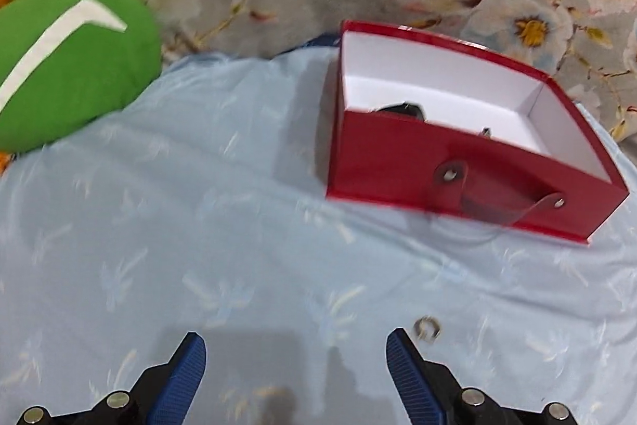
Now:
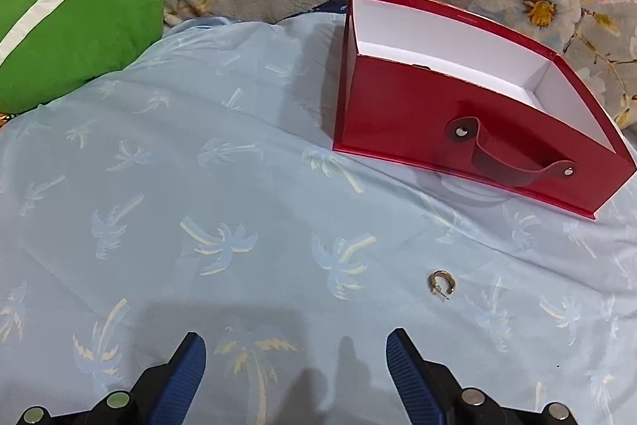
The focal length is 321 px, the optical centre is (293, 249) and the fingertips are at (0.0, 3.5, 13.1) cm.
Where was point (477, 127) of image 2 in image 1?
[465, 170]
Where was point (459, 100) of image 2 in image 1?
[447, 144]
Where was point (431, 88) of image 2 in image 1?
[418, 136]
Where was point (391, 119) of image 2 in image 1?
[381, 167]
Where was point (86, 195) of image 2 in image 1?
[93, 247]
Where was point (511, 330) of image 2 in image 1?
[495, 369]
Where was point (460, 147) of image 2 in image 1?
[449, 190]
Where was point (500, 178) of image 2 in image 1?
[489, 216]
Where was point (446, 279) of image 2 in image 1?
[432, 324]
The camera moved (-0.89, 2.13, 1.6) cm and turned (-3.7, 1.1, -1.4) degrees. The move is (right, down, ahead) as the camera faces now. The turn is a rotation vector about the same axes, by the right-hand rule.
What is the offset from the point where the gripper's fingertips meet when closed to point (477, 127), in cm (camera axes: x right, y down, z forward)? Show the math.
In image 1: (465, 170)
Lens distortion: too large to triangulate
Depth ≈ 20.4 cm
Right of the camera ≈ 14.1 cm
Down from the camera ≈ -9.4 cm
Offset = (right, down, depth) - fingertips = (14.1, -9.4, 20.4) - (0.0, 3.5, 13.1) = (14.1, -12.9, 7.3) cm
Between the fingers? no
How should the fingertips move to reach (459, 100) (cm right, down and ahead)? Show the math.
In image 1: (447, 144)
Lens distortion: too large to triangulate
Depth ≈ 19.6 cm
Right of the camera ≈ 12.3 cm
Down from the camera ≈ -11.0 cm
Offset = (right, down, depth) - fingertips = (12.3, -11.0, 19.6) - (0.0, 3.5, 13.1) = (12.3, -14.5, 6.5) cm
Between the fingers? no
